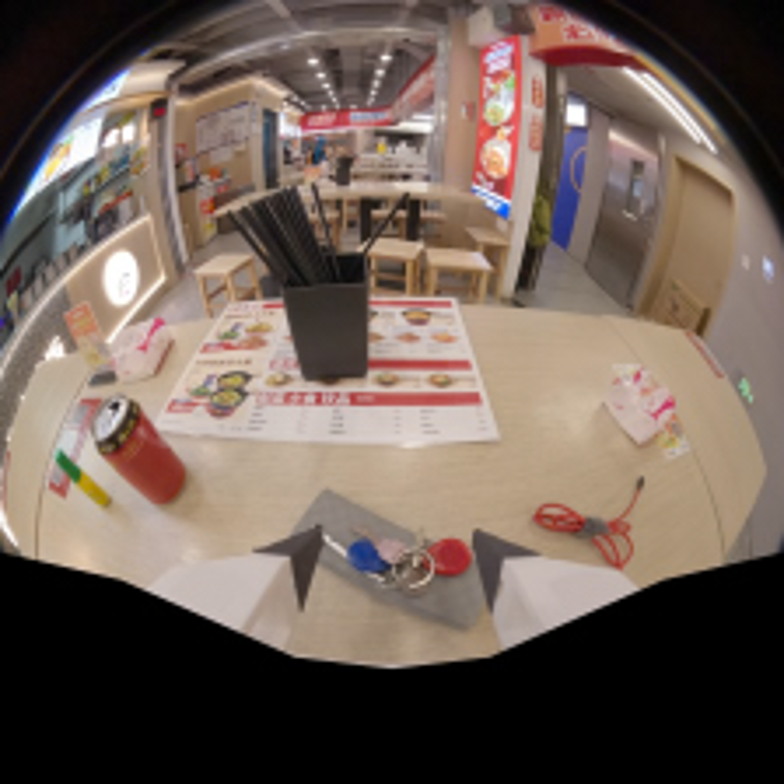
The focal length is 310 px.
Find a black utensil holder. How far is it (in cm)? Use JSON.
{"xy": [330, 323], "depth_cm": 30.5}
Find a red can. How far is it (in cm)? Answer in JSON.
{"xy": [141, 446], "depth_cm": 19.2}
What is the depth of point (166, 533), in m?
0.213
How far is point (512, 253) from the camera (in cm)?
173.9
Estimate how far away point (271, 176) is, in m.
3.963
